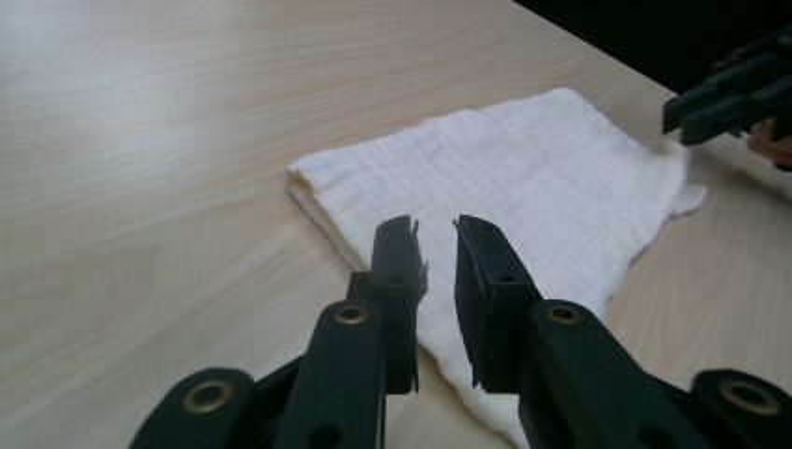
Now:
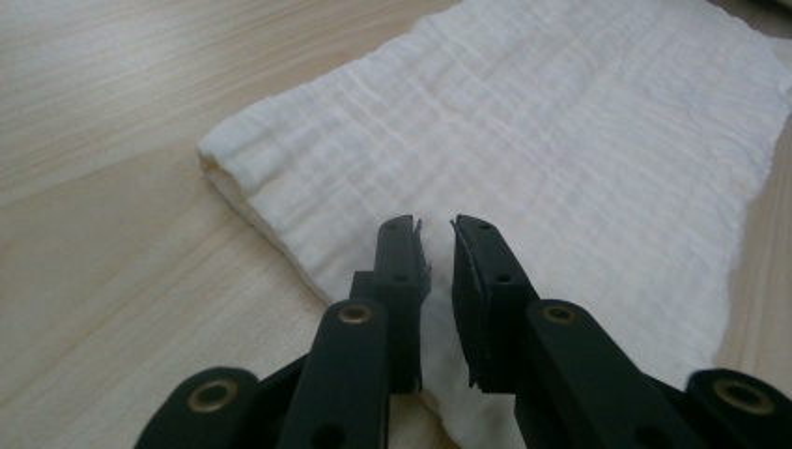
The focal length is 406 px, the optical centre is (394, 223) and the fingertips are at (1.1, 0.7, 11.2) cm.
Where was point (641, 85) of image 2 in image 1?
[571, 178]
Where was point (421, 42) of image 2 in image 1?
[425, 131]
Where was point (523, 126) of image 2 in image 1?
[485, 188]
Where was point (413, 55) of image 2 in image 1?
[420, 138]
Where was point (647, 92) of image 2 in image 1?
[573, 183]
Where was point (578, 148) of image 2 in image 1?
[519, 207]
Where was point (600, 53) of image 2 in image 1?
[546, 155]
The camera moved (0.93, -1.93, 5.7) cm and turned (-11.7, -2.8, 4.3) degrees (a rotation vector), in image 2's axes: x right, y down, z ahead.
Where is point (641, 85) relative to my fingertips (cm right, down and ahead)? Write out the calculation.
In image 1: (571, 178)
Lens distortion: small
Corrected for the turn = (571, 178) rotated by (11.7, 2.8, -4.3) degrees = (597, 74)
Disparity in x = 597 - 641 = -44 px
Pixels from centre = 597 - 394 = 203 px
Depth = (focal length * move right - pixels from centre * move ahead) / disparity = (406 * 0.93 - 203 * 5.7) / (-44) = (377.58 - 1157.1) / (-44) = -779.52 / (-44) = 17.7 cm
Right of the camera ≈ 10.9 cm
Down from the camera ≈ -6.1 cm
From the fingertips = (right, down, depth) - fingertips = (10.9, -6.1, 17.7) - (1.1, 0.7, 11.2) = (9.8, -6.8, 6.5) cm
Between the fingers? no
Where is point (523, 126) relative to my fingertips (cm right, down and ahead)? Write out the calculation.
In image 1: (485, 188)
Lens distortion: too large to triangulate
Depth by eye ≈ 14.1 cm
Right of the camera = (x - centre x) * depth / focal length = (523 - 394) * 14.1 / 406 = 4.5 cm
Down from the camera = (y - centre y) * depth / focal length = (126 - 223) * 14.1 / 406 = -3.4 cm
From the fingertips = (right, down, depth) - fingertips = (4.5, -3.4, 14.1) - (1.1, 0.7, 11.2) = (3.4, -4.1, 2.9) cm
Between the fingers? no
